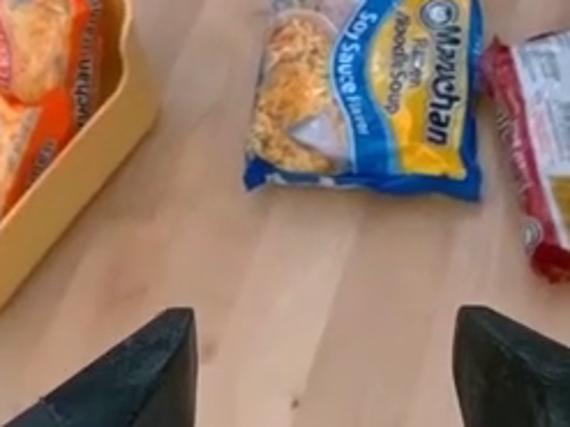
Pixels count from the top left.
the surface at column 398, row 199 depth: 36.9 centimeters
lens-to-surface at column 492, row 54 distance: 36.3 centimeters
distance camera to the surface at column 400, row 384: 32.3 centimeters
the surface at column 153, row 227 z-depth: 39.5 centimeters
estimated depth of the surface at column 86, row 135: 37.4 centimeters
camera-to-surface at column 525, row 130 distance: 33.1 centimeters
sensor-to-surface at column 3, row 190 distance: 35.8 centimeters
